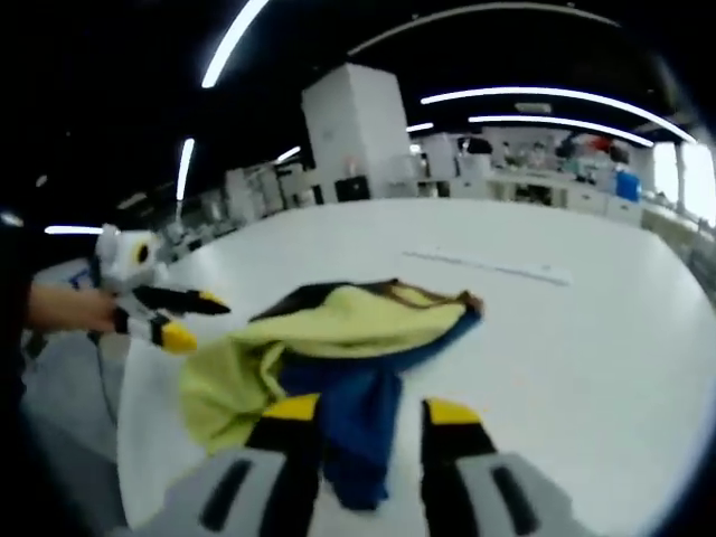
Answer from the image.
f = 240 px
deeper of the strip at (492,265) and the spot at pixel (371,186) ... The spot at pixel (371,186).
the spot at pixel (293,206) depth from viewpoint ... 5.88 metres.
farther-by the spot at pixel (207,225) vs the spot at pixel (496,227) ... 3.97 metres.
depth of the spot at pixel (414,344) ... 0.20 metres.
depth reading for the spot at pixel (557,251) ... 0.33 metres.
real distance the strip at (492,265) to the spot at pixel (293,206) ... 6.37 metres.
